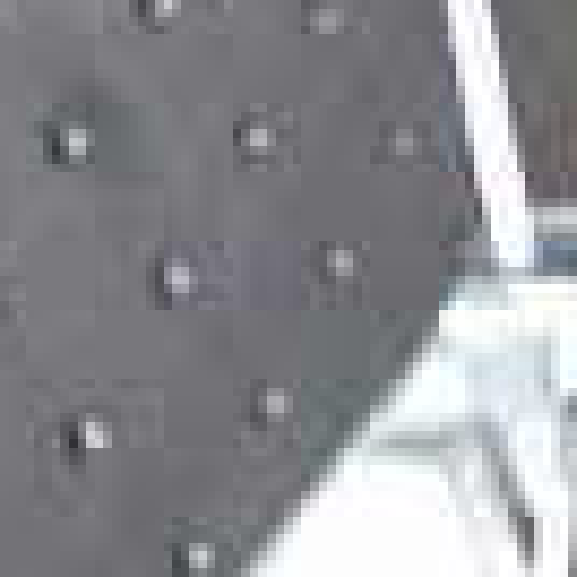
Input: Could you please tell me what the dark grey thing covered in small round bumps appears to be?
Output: A studded panel or sheet
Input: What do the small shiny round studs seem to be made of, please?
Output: Probably metal
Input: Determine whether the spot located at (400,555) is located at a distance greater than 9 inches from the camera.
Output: nope
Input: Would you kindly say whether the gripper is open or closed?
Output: Can't tell; no gripper is clearly visible
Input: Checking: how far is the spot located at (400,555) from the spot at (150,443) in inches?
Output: 2.1 inches
